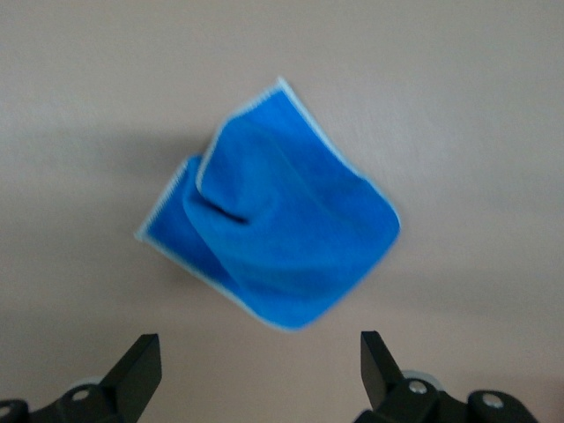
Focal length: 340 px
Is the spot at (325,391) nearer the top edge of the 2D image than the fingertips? No.
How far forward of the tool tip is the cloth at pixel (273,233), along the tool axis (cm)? Close to 8.4 centimetres.
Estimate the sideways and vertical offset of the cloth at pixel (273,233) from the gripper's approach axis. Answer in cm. You'd move 0.4 centimetres to the right and 3.5 centimetres up.
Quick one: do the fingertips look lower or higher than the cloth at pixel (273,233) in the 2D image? The fingertips are lower in the 2D image.
